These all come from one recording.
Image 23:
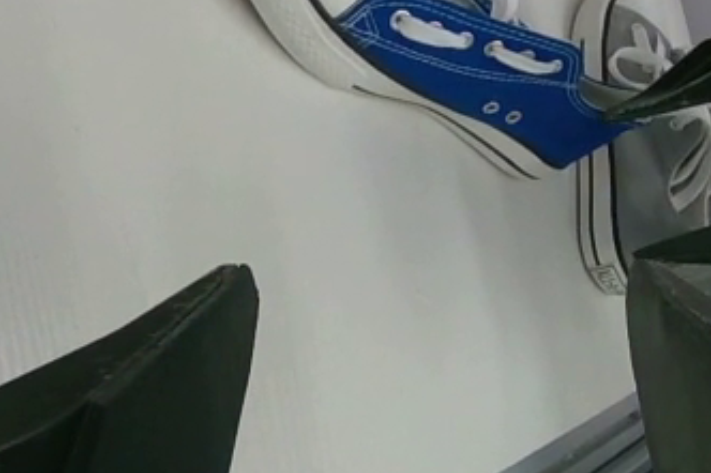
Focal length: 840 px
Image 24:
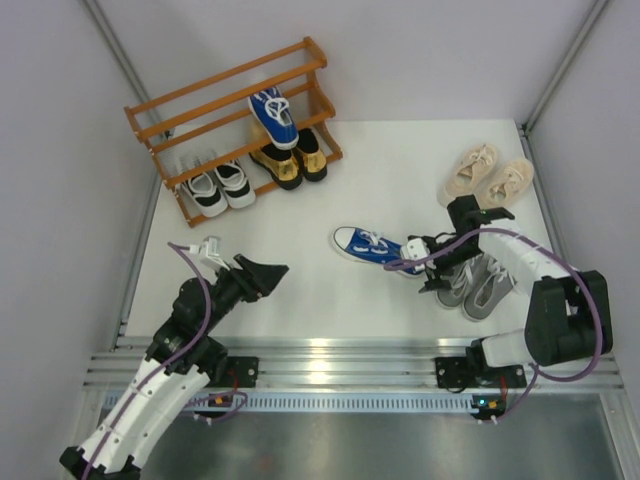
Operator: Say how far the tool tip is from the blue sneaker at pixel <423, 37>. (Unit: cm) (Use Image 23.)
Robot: 23.8
